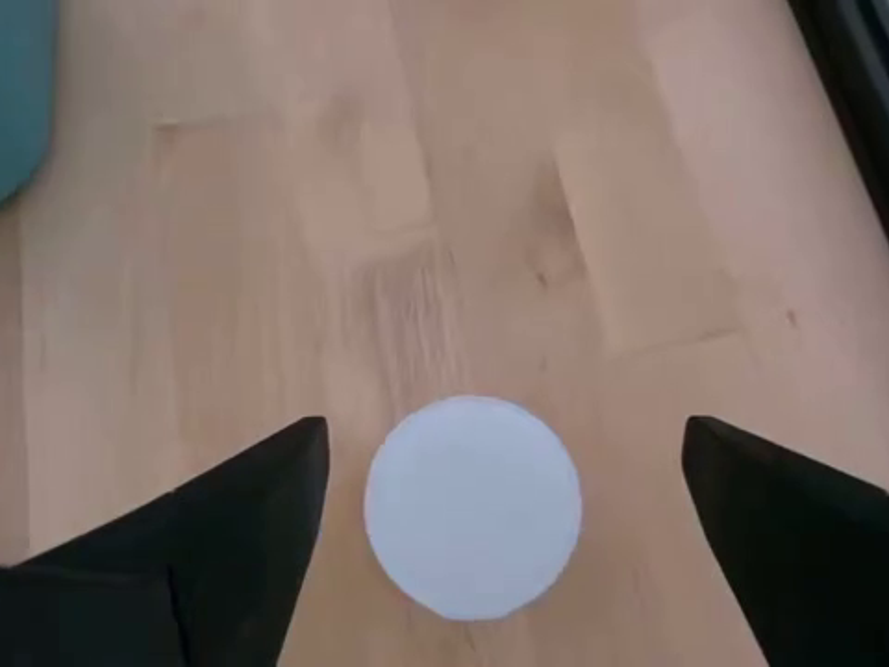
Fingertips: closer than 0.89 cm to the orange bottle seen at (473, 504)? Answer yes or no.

No.

